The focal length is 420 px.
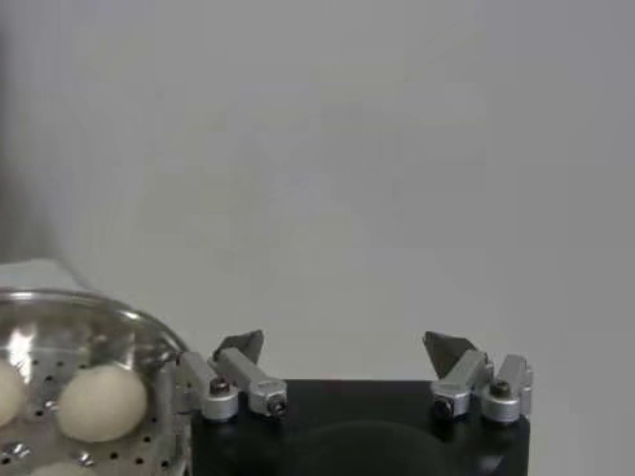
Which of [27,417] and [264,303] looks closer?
[27,417]

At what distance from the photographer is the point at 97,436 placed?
0.38 metres

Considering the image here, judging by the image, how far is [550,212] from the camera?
357 mm

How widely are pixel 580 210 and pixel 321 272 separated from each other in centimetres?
27.8

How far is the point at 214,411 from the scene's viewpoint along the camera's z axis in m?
0.14

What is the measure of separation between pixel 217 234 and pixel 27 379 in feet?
0.92

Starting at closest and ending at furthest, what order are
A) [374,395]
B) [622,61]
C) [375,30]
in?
[374,395] < [622,61] < [375,30]

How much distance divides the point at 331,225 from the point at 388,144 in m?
0.12

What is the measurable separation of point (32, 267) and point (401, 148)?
79.4cm

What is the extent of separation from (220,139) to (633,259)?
0.48 m

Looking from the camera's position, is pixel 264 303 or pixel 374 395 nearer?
pixel 374 395

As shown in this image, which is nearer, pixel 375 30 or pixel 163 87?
pixel 375 30

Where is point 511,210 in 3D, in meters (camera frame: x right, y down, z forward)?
(0.174, -0.025, 0.375)

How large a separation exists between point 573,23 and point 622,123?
0.09 m

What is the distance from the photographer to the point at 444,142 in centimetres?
40.3

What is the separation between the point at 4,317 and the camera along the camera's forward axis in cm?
43.3

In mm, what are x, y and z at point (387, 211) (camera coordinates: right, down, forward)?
(74, -28, 448)

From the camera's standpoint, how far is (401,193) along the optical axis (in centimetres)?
43.6

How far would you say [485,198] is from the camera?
38.7 cm

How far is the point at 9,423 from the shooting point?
0.38m

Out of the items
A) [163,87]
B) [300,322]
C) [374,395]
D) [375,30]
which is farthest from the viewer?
[163,87]

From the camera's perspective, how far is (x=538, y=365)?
37.8 cm

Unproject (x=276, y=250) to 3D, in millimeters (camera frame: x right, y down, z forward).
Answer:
(-53, 16, 551)
